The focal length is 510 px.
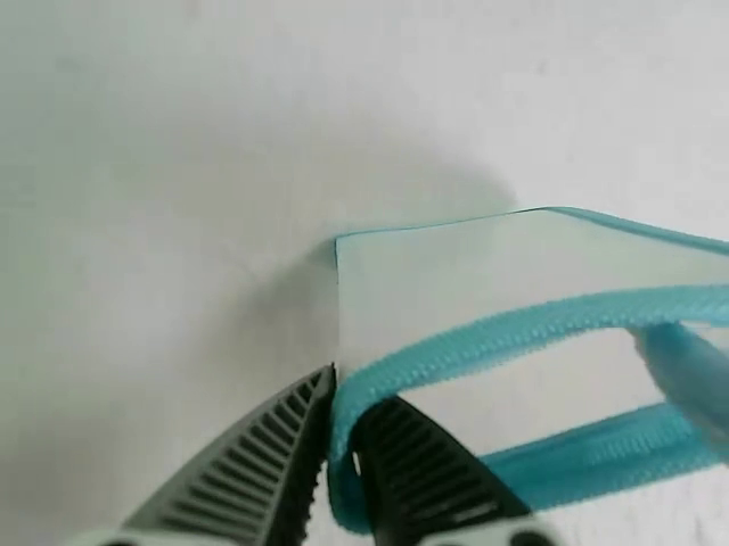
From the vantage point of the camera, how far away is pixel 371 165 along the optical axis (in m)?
0.30

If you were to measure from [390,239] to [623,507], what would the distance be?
0.21 m

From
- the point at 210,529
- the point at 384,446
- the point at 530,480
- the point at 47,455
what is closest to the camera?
the point at 210,529

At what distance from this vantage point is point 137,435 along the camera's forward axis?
10.92 inches

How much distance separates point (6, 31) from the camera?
290mm

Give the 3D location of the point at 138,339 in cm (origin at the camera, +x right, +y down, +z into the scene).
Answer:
(-12.4, 3.4, 28.1)

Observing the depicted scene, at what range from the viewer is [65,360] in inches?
10.95

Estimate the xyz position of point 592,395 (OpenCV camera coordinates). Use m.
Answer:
(0.132, 0.069, 0.301)

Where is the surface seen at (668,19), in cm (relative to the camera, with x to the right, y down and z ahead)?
(18.4, -15.7, 31.3)

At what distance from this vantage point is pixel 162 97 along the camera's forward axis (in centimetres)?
29.2

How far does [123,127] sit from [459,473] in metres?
0.27

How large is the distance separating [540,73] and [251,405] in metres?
0.25

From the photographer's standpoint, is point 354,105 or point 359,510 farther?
point 354,105

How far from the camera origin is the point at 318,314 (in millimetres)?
289

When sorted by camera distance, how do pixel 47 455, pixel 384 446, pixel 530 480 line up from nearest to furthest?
pixel 384 446 < pixel 530 480 < pixel 47 455

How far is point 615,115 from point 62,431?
1.179ft

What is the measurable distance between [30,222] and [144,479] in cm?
15.3

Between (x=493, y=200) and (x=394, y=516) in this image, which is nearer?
(x=394, y=516)

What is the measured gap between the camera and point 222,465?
9.9 cm

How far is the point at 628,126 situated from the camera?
30.7 cm

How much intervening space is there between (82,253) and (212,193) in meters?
0.08

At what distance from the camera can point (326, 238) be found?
0.29 meters
